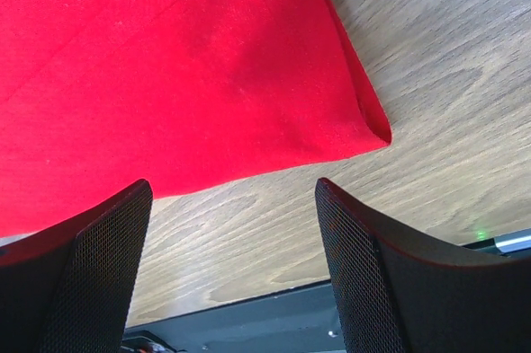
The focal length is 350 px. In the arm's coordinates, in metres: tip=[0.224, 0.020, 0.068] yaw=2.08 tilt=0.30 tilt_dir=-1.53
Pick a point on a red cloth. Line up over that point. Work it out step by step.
Red cloth: pixel (177, 56)
Going straight down, the gripper lands at: (259, 110)
Gap right in the image ≈ -0.043 m
Gap up in the image ≈ 0.027 m
Image right, in the arm's axes = (cos(yaw), sin(yaw)) = (cos(2.08), sin(2.08)) = (-0.487, 0.873)
Image up, in the arm's axes = (-sin(yaw), cos(yaw)) = (-0.873, -0.487)
Move = gap right × image right + gap up × image up = -0.043 × (-0.487, 0.873) + 0.027 × (-0.873, -0.487) = (-0.003, -0.051) m
Goal = tip + move = (0.224, 0.020) + (-0.003, -0.051) = (0.221, -0.031) m
Length of the move = √((-0.003)² + (-0.051)²) = 0.051 m
Lined up already (within 0.02 m)? 0.051 ≥ 0.02, so no
